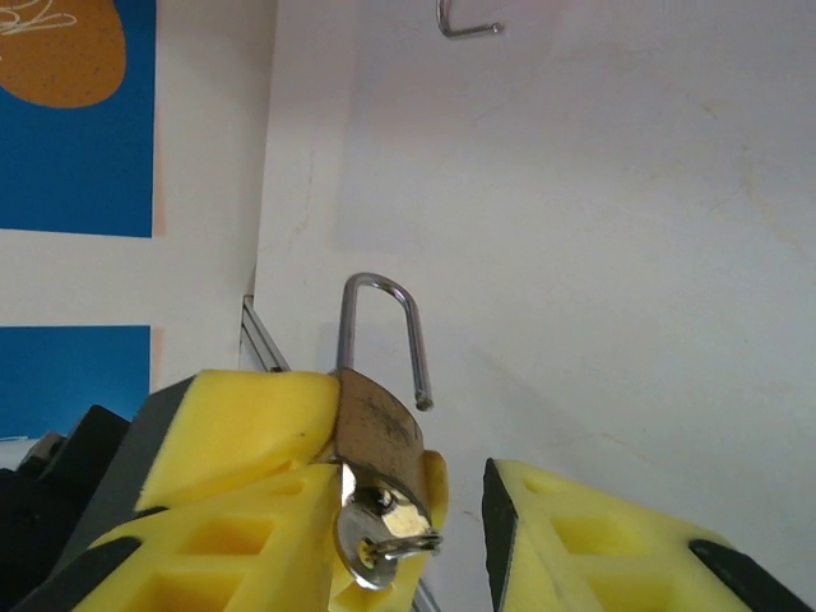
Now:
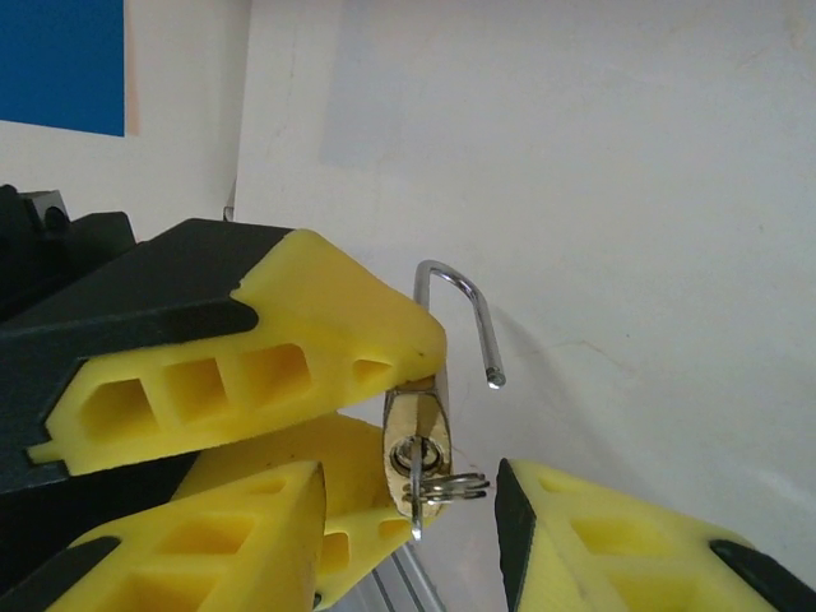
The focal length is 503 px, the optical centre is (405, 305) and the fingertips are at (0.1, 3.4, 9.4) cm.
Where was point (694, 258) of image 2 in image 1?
[694, 364]
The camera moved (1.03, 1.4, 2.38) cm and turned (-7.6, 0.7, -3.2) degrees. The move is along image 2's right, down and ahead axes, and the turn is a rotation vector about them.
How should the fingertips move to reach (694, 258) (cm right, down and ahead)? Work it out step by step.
In image 1: (694, 364)
Lens distortion: small
Corrected for the turn = (694, 364) rotated by (7.6, -0.7, 3.2) degrees = (682, 312)
Parallax in y = 312 - 258 = 54 px
Pixels from centre = 312 - 305 = 7 px
Depth = (focal length * move down - pixels from centre * move ahead) / parallax = (503 * 1.4 - 7 * 2.38) / 54 = (704.2 - 16.66) / 54 = 687.54 / 54 = 12.7 cm
Right of the camera = (x - centre x) * depth / focal length = (694 - 405) * 12.7 / 503 = 7.3 cm
Down from the camera = (y - centre y) * depth / focal length = (258 - 305) * 12.7 / 503 = -1.2 cm
From the fingertips = (right, down, depth) - fingertips = (7.3, -1.2, 12.7) - (0.1, 3.4, 9.4) = (7.2, -4.6, 3.3) cm
Is that point where the fingertips would close? no
